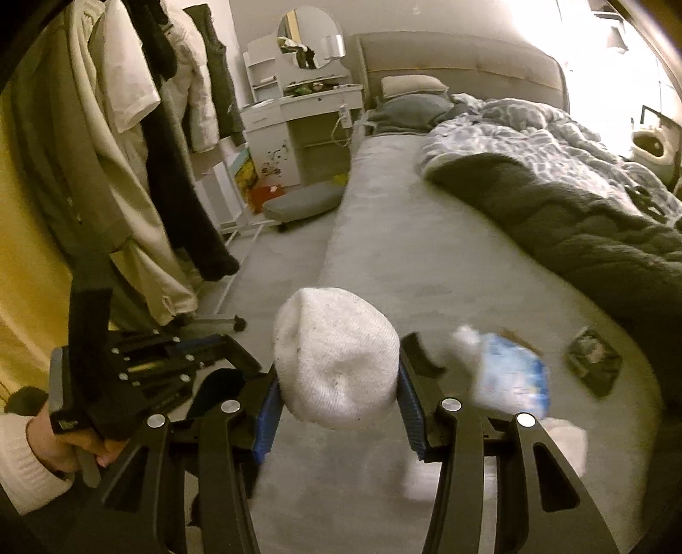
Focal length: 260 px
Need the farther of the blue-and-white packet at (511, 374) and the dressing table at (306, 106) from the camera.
The dressing table
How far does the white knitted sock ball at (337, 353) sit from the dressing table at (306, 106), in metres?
~1.596 m
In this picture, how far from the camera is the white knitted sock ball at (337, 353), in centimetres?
~10.0 cm
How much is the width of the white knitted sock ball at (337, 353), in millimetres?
~52 mm
